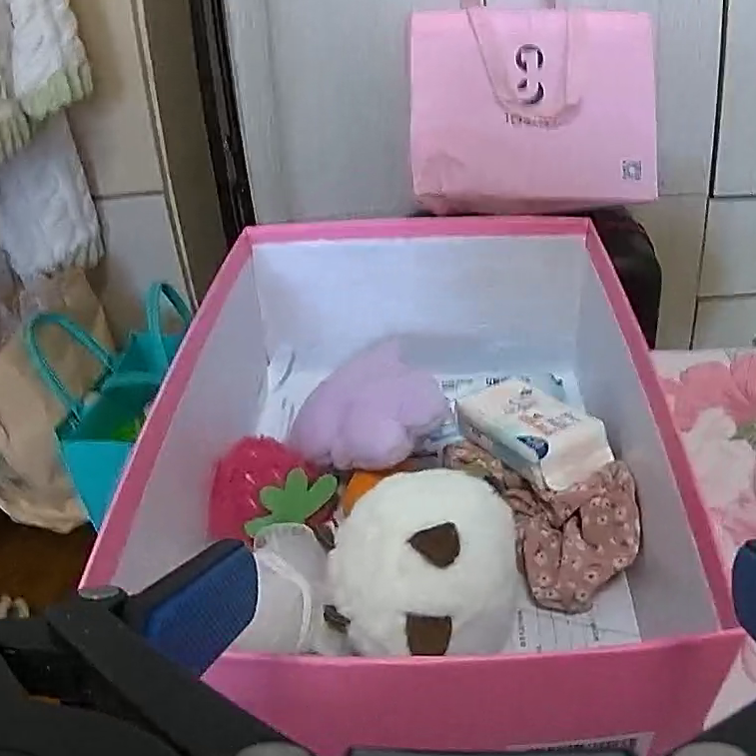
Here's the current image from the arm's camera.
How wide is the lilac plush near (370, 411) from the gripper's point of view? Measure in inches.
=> 2.6 inches
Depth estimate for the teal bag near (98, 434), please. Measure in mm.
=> 958 millimeters
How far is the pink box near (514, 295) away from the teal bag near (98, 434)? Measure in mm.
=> 775 millimeters
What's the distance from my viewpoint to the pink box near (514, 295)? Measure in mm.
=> 446 millimeters
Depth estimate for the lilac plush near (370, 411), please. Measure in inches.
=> 13.5 inches
